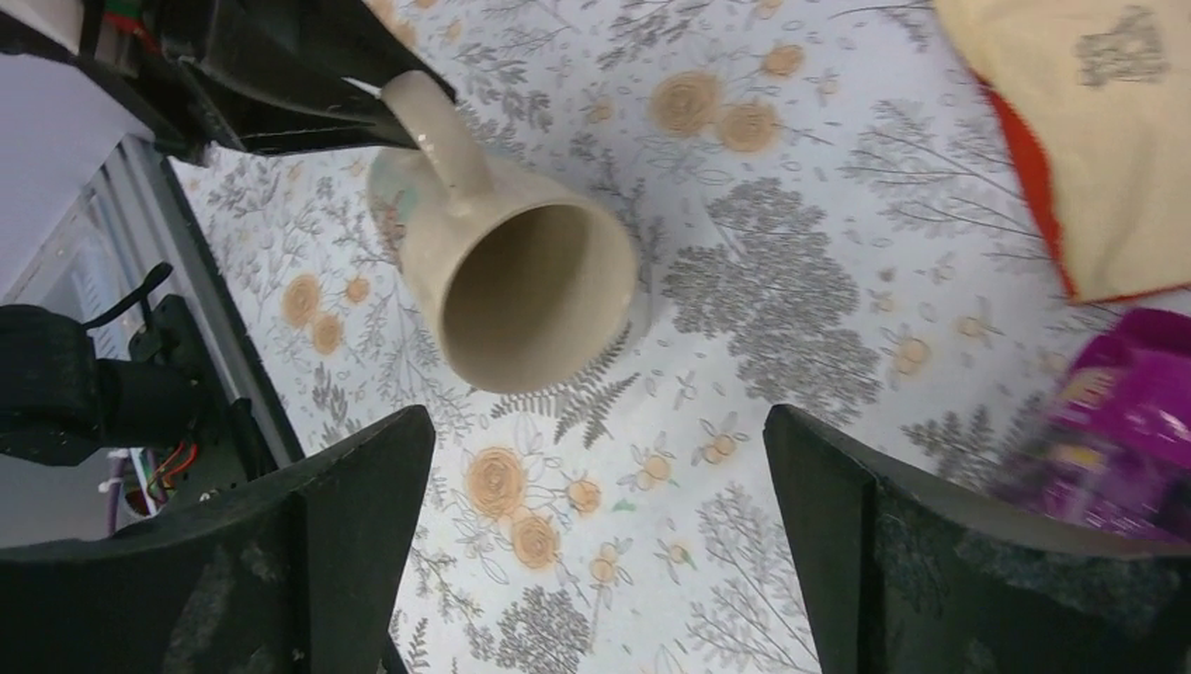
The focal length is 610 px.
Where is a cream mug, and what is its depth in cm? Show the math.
Location: (514, 253)
Edge pixels: (369, 170), (604, 346)
Size in pixels = √((604 − 369)² + (346 − 170)²) = 294 px
Actual size ≈ 14.3 cm
Distance from the camera = focal length × actual size ÷ size in pixels = 610 × 14.3 ÷ 294 = 29.7 cm
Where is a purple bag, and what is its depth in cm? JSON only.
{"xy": [1097, 473], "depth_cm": 17.9}
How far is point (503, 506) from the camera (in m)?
0.34
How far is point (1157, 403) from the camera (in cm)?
17.3
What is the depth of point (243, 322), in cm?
46.9
